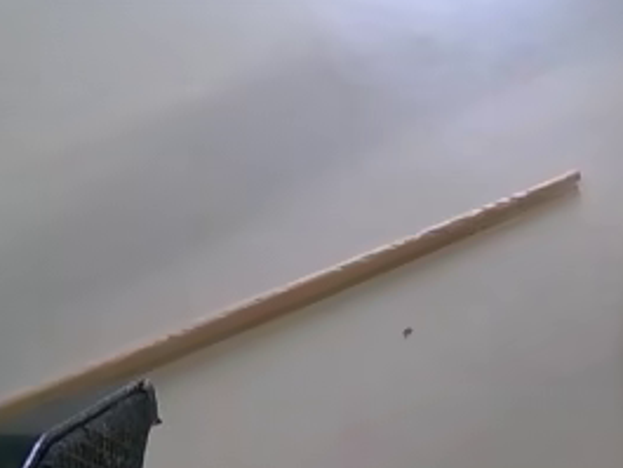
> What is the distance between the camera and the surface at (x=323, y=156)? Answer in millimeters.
389 millimeters
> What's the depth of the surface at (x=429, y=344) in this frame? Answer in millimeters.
312 millimeters
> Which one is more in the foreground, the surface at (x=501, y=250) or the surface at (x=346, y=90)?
the surface at (x=501, y=250)
